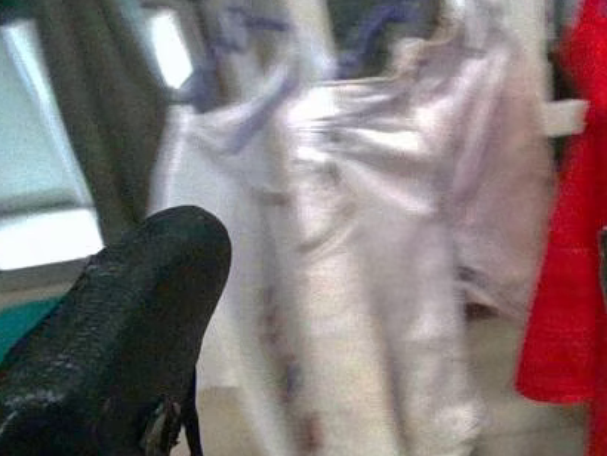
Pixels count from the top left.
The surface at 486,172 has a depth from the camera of 63.6 cm.
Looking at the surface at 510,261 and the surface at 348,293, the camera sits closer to the surface at 348,293.
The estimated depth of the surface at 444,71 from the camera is 54.6 cm.
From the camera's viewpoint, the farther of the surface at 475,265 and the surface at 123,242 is the surface at 475,265.
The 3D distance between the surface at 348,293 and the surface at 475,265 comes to 23.9 cm.
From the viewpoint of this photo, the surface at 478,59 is 58.7 cm away.
